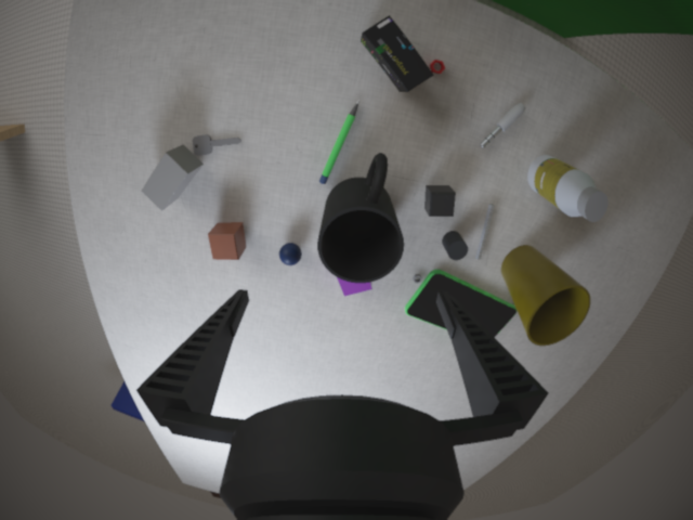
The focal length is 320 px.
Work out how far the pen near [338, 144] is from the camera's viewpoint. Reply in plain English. Roughly 291 millimetres.
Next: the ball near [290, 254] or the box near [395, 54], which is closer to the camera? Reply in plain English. The box is in front.
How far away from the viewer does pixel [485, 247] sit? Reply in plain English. Roughly 354 millimetres.
